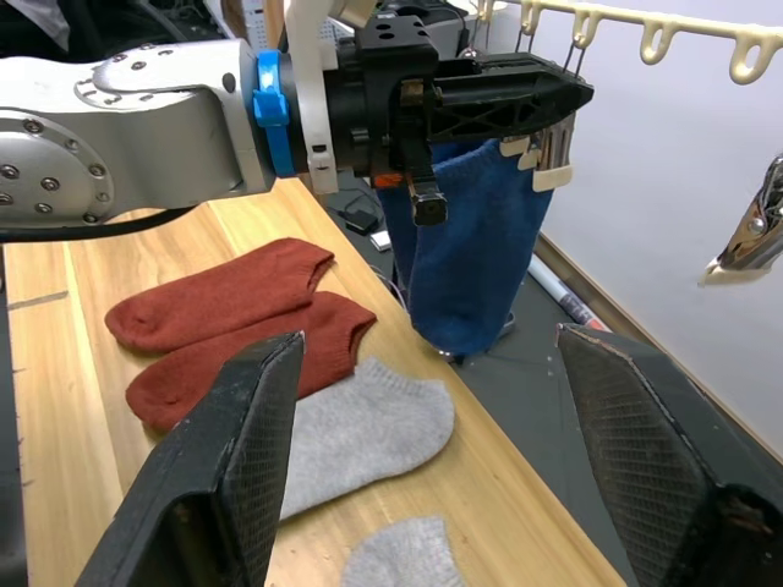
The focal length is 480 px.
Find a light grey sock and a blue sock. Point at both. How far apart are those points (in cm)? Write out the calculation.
Light grey sock: at (368, 428), depth ≈ 34.0 cm
Blue sock: at (463, 265), depth ≈ 32.9 cm
Offset in the image plane ≈ 13.3 cm
Depth offset = 34.0 - 32.9 = 1.1 cm
Distance = √(offset in the image plane² + depth offset²) = √(13.3² + 1.1²) = 13.3 cm
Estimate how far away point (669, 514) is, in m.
0.066
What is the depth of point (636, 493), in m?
0.074
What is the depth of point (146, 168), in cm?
18.7
